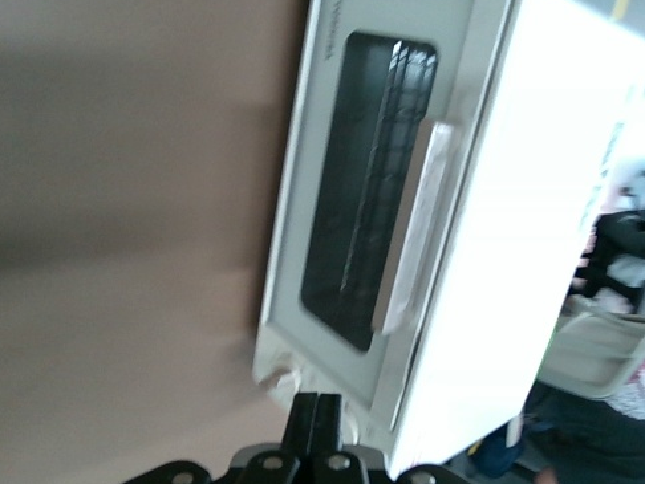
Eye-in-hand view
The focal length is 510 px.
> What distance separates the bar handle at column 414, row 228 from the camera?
Close to 298 mm.
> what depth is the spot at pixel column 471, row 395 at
Maybe 401 mm.
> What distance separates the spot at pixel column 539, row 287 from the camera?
About 404 mm from the camera.
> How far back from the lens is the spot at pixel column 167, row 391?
Approximately 478 mm.
